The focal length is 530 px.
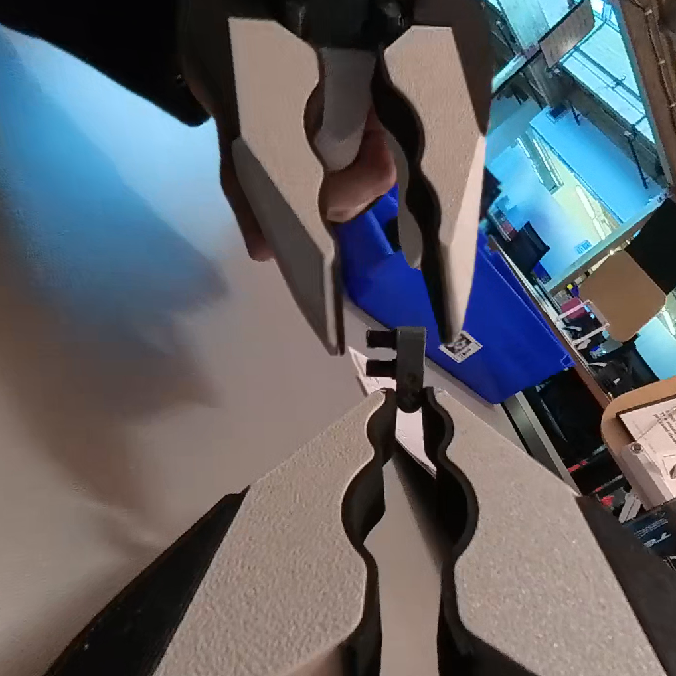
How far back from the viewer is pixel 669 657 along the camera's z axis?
0.06 m

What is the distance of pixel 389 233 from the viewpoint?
0.52m

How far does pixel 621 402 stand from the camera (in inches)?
21.22

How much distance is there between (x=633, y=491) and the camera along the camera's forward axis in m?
0.47

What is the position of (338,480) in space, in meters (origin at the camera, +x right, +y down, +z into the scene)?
(0.000, 0.027, 0.095)

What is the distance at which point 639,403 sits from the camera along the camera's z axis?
530 millimetres

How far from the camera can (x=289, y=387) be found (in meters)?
0.28

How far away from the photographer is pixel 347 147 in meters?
0.22

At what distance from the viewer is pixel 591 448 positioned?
201.4 cm

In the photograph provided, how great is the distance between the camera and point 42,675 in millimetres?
113
